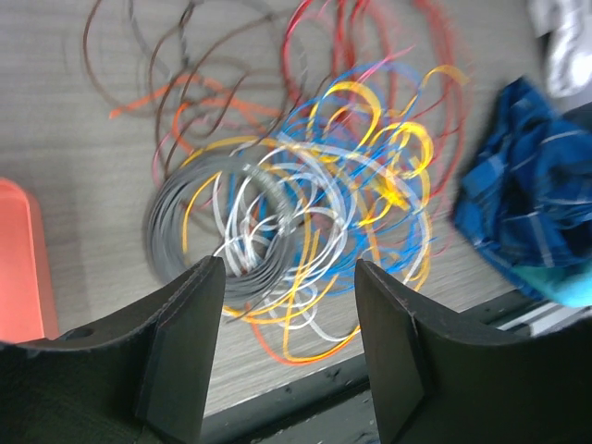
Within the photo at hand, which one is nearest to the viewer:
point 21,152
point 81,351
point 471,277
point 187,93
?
point 81,351

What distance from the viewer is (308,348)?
350 millimetres

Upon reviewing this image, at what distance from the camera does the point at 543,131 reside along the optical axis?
447 mm

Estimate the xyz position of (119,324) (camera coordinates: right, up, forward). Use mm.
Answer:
(-39, -22, 79)

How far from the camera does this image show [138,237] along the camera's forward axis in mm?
273

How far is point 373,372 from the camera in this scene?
0.114 m

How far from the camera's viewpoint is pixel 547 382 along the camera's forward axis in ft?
0.137

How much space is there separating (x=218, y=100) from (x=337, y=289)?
20.9cm

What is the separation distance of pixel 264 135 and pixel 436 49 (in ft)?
0.860

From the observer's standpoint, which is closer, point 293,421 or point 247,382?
point 247,382

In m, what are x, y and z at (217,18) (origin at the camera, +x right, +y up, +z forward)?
(-0.066, 0.171, 0.300)

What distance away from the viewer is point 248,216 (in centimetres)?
31.1

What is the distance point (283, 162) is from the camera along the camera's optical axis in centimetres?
32.7

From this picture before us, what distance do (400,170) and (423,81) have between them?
0.376 ft

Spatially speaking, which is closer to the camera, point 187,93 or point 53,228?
point 53,228

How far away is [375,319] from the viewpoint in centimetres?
11.2

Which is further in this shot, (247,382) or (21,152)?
(247,382)

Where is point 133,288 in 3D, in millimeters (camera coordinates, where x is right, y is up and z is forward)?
(-123, -48, 272)

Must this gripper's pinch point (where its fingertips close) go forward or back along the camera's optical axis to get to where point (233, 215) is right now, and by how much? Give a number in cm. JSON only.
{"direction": "forward", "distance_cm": 15.3}

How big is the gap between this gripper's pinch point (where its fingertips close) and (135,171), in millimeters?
179

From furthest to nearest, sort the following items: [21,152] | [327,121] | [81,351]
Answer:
[327,121]
[21,152]
[81,351]

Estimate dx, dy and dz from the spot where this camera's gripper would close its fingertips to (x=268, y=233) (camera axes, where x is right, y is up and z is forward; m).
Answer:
(-0.022, 0.010, 0.171)

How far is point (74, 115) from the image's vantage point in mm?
251

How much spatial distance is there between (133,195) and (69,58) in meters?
0.102

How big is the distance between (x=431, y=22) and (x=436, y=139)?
0.453 feet

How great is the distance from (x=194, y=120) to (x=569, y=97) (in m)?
0.625

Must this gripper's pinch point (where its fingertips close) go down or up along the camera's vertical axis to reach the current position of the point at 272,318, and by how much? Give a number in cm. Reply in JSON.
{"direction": "down", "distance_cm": 6.7}
